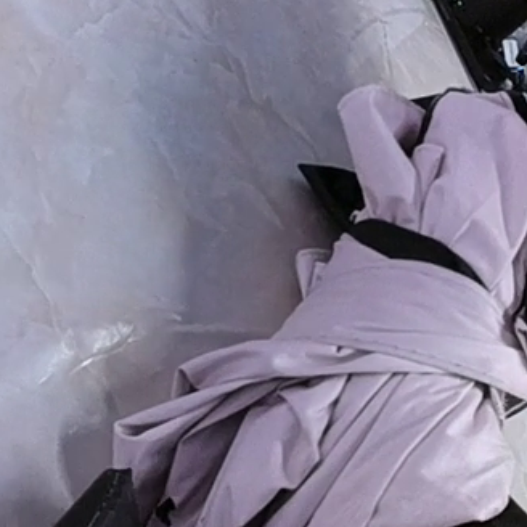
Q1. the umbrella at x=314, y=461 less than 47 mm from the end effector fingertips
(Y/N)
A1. Y

